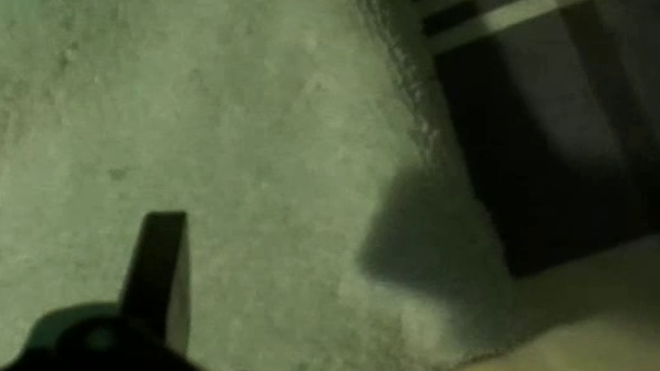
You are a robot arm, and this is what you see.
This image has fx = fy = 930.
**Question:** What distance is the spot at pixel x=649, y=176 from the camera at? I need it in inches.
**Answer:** approximately 9 in

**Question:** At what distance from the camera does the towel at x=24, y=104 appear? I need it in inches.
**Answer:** approximately 9 in

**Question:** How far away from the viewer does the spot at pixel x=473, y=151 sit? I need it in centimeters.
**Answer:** approximately 24 cm

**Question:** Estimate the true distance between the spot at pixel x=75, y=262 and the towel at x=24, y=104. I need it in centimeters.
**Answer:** approximately 4 cm

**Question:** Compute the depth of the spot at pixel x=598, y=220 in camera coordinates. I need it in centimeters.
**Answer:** approximately 23 cm

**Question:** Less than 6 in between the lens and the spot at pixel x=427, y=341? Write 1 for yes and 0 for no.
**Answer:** 0

